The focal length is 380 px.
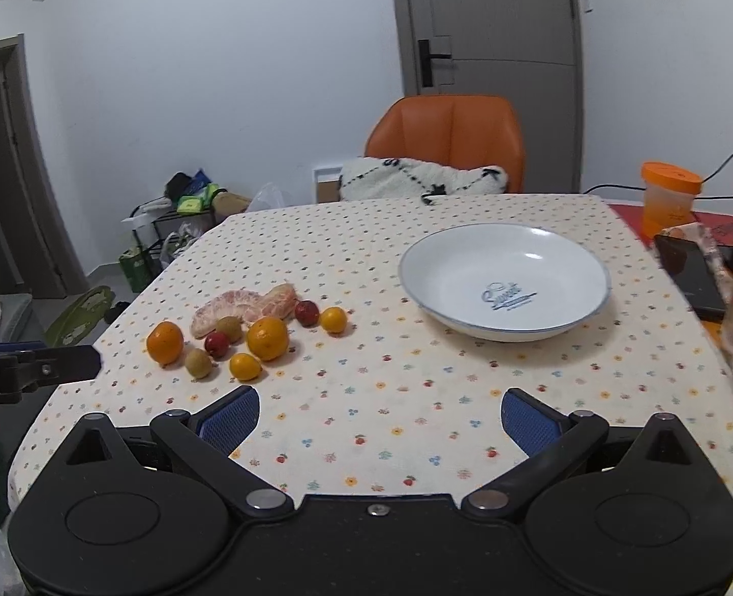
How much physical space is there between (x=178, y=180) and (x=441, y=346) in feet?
6.557

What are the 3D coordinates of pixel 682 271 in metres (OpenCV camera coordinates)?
(0.376, -0.033, 0.335)

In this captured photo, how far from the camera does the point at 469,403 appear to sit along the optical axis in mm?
264

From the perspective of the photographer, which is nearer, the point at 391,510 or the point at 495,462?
the point at 391,510

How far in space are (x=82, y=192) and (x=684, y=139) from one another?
3.288 meters

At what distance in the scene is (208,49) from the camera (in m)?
1.552

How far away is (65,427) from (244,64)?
189.3 centimetres

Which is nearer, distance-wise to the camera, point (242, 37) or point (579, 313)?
point (579, 313)

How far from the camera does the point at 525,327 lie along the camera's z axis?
31.7 cm

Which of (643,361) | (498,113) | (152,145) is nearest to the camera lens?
(643,361)

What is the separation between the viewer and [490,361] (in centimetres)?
29.7

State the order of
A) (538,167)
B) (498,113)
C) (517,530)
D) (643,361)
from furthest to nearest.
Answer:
(538,167) → (498,113) → (643,361) → (517,530)

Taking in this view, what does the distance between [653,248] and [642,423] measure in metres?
0.307

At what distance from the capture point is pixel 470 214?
1.861 ft

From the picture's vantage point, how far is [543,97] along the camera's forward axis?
1497 mm

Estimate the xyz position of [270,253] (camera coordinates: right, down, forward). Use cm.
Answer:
(-13.7, -6.3, 53.0)

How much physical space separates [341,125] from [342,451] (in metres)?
1.772

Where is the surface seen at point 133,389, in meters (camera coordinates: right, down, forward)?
(-0.231, 0.090, 0.316)

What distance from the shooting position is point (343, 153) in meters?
1.816

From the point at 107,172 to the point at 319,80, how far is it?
1554mm

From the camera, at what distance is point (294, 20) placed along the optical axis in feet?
4.774

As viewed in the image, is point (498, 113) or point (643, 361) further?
point (498, 113)

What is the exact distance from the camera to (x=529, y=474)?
62mm
